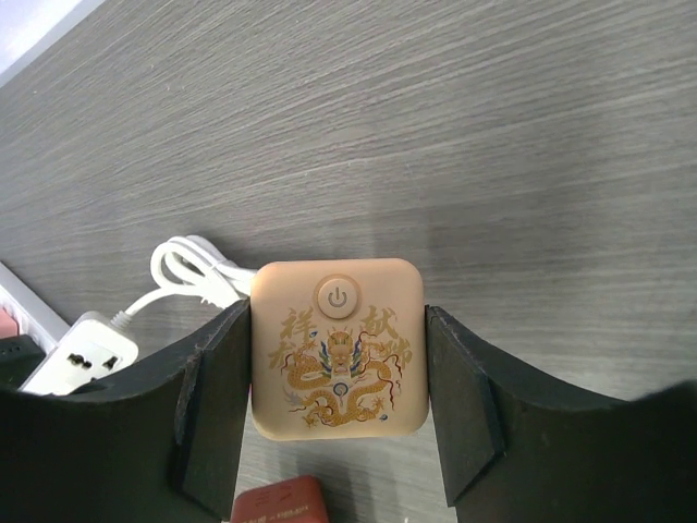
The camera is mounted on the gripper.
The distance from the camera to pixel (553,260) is 19.1 centimeters.
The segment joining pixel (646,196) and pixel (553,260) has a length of 4.3 centimeters.
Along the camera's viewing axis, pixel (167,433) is 6.8 centimeters out.
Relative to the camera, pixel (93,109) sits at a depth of 42.6 centimeters.
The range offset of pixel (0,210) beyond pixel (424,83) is 38.0 centimeters.
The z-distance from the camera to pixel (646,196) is 16.9 centimeters.
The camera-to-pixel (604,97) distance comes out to 17.5 centimeters.
